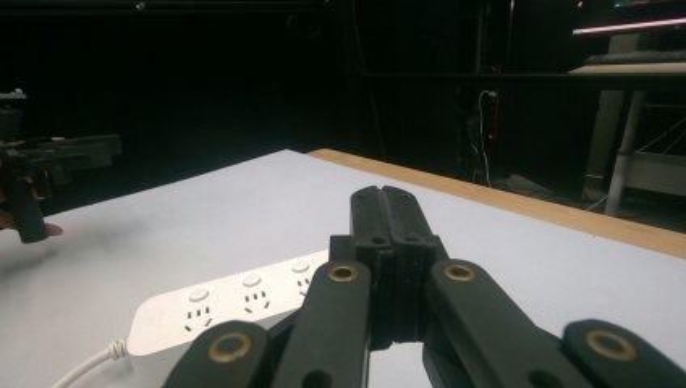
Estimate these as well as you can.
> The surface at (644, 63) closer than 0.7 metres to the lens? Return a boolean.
false
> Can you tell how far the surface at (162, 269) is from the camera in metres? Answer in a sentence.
The distance from the camera to the surface at (162, 269) is 0.381 metres.
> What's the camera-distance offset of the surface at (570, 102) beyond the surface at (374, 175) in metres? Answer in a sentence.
Subtracting the depth of the surface at (374, 175) from that of the surface at (570, 102) gives 1.029 metres.
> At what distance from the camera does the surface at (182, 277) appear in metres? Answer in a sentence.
From the viewpoint of this photo, the surface at (182, 277) is 0.363 metres away.
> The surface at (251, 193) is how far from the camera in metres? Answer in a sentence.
The range from the camera to the surface at (251, 193) is 0.573 metres.
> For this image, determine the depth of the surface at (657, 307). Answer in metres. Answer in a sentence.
The camera is separated from the surface at (657, 307) by 0.273 metres.
